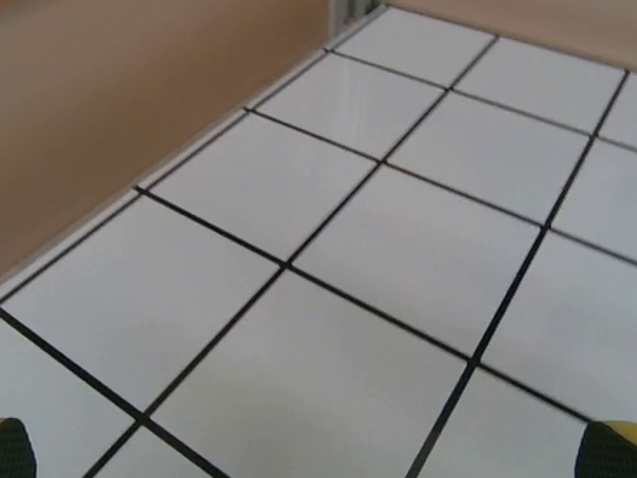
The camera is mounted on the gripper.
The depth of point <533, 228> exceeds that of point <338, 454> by 90mm.
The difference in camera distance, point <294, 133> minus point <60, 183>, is 51mm.
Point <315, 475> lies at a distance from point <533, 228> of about 178mm.
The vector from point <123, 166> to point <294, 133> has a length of 109mm.
